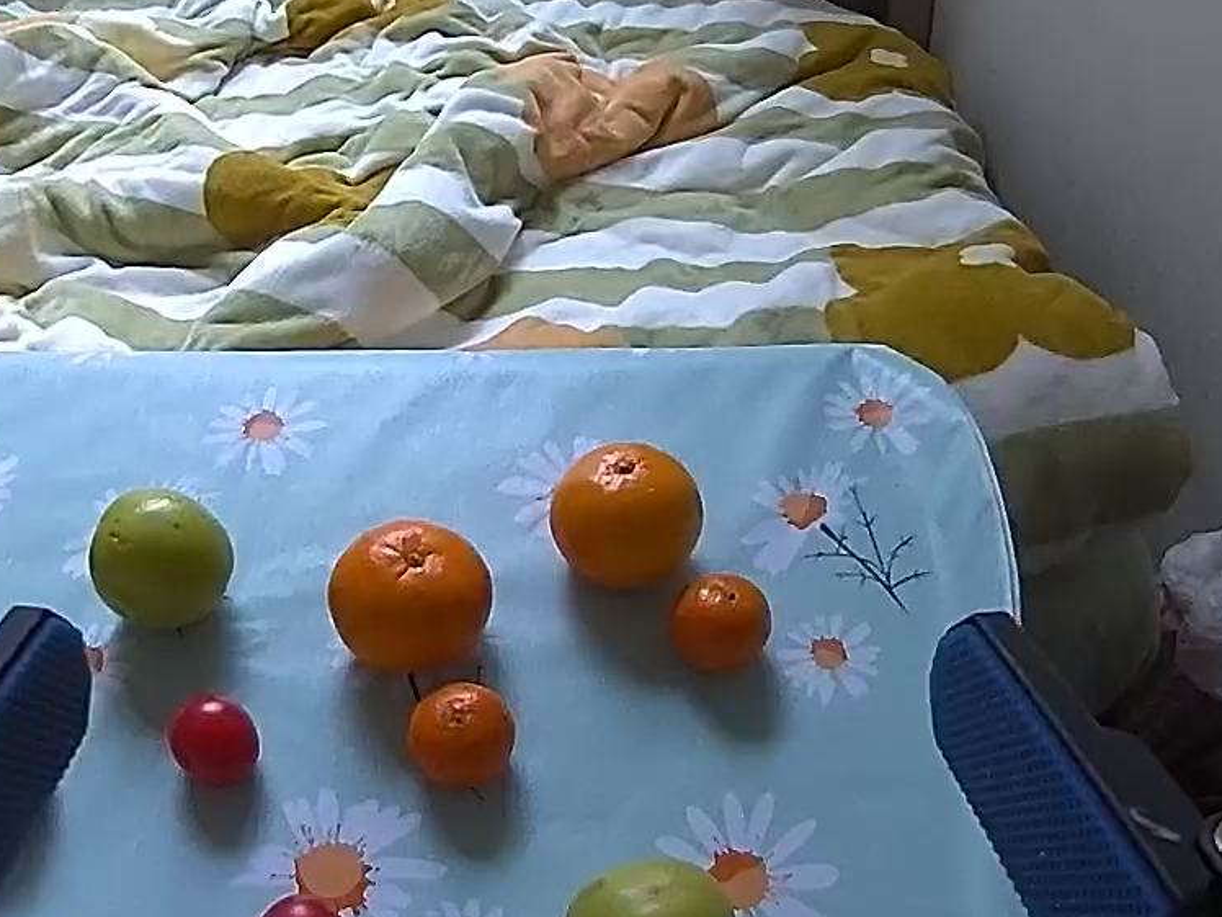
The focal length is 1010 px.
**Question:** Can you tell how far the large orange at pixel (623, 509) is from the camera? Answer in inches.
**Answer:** 14.4 inches

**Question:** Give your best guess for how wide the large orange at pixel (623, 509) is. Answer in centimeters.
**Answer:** 5.8 centimeters

